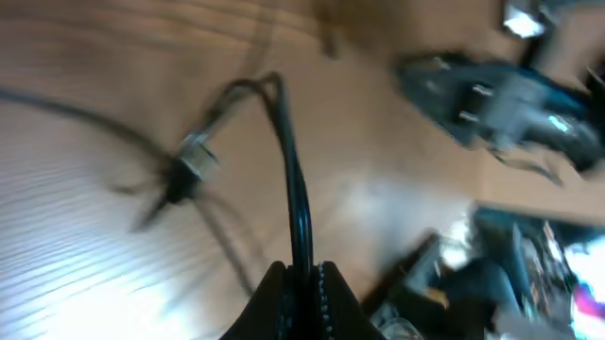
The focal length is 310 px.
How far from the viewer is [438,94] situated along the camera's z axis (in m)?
0.23

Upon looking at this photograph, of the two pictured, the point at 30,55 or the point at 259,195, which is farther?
the point at 259,195

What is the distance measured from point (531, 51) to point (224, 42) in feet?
0.81

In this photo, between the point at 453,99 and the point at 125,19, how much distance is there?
23.9 centimetres

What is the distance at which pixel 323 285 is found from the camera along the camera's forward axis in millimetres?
77

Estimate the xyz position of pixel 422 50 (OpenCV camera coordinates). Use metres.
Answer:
(0.202, -0.207, 0.527)

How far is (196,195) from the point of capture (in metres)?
0.26

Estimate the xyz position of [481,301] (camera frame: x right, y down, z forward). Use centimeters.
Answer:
(24.6, 18.3, 42.3)

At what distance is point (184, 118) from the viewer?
24.4 cm

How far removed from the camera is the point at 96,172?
204mm

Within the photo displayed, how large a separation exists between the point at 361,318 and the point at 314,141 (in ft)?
0.99

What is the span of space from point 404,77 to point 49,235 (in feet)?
0.87

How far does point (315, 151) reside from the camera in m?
0.36

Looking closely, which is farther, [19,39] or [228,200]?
[228,200]

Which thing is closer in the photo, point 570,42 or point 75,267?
point 75,267

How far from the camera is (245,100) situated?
0.28m

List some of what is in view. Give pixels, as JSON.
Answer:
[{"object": "black cable", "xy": [295, 189]}]

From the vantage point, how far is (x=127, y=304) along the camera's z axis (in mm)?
228
